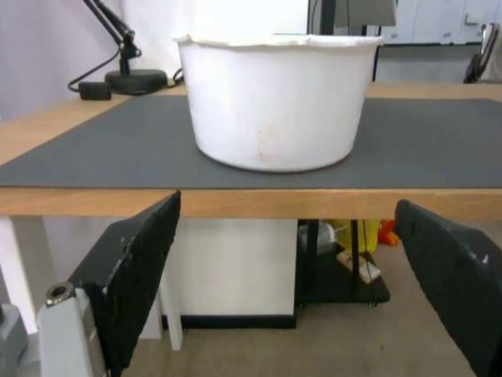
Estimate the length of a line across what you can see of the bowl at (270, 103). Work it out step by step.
Real span ~ 18.7 cm
Opposite edges: (188, 103), (363, 103)
Span in pixels = 363 - 188 = 175 px
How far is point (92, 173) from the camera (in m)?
0.29
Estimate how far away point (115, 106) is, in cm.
52.8
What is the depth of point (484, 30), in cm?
214.3
